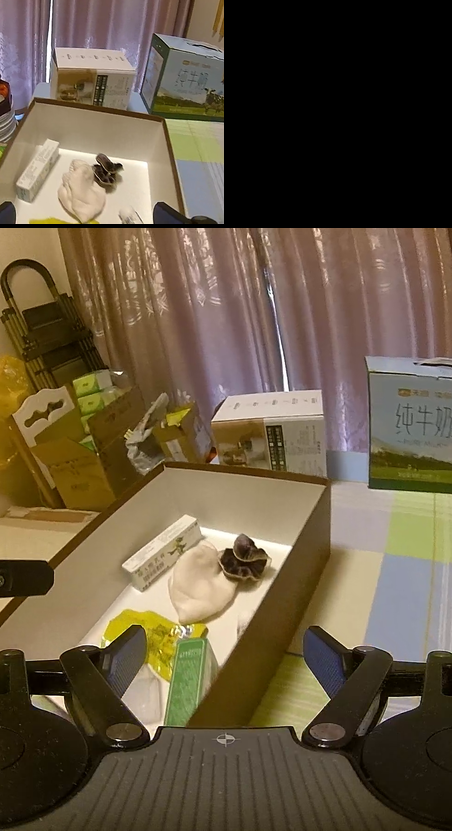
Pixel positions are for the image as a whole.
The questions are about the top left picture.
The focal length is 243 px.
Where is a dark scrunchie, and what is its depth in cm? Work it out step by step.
Location: (107, 171)
Edges: (98, 183), (110, 160)
Apparent span = √((110 − 98)² + (183 − 160)²) = 26 px
True span ≈ 4.5 cm
Depth = focal length × true span ÷ apparent span = 243 × 4.5 ÷ 26 = 42.1 cm
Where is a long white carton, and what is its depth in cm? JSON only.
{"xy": [38, 174], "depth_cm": 38.6}
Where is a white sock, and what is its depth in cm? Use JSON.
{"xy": [81, 193], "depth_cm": 36.5}
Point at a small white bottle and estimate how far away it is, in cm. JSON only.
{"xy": [132, 218], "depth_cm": 35.5}
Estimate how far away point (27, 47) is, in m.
1.407
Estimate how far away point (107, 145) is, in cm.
46.9
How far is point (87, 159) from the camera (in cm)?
47.7
